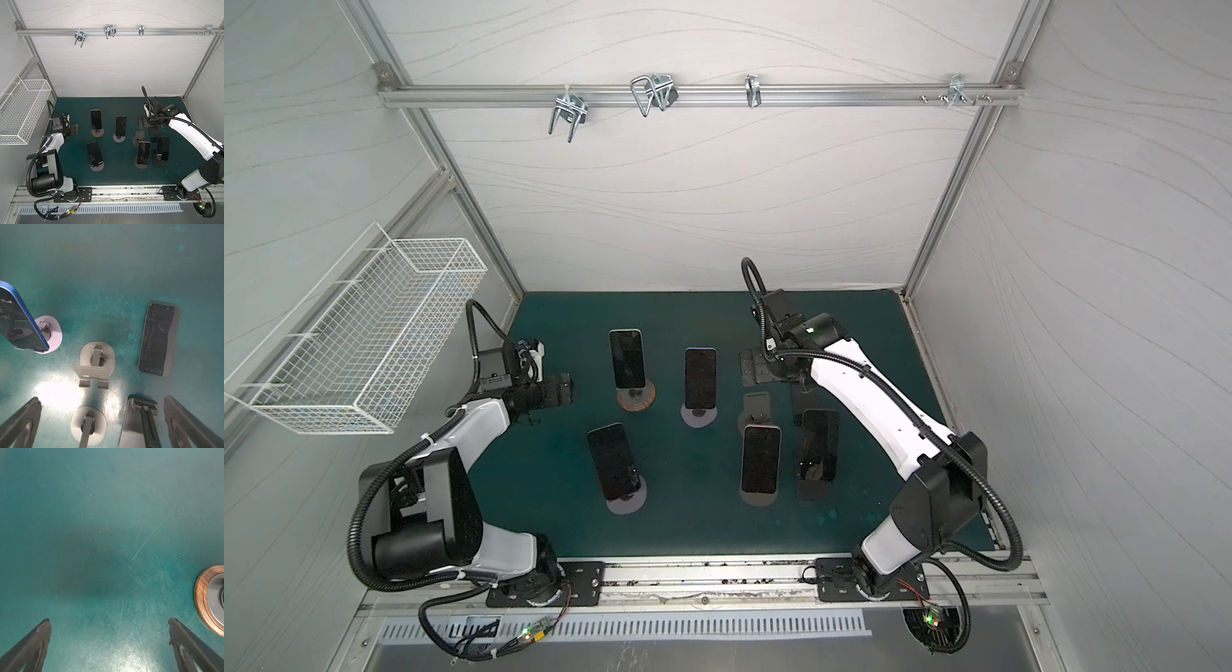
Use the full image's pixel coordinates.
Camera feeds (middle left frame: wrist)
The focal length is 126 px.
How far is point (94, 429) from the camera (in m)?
0.289
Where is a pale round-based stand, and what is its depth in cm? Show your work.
Position in the image: (53, 336)
Edge pixels: (48, 315), (49, 352)
Apparent size = √((49 - 48)² + (352 - 315)²) = 37 px
True size ≈ 8.4 cm
Distance from the camera = focal length · true size / apparent size = 126 · 8.4 / 37 = 28.6 cm
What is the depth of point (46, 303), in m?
0.304
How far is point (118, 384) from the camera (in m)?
0.291
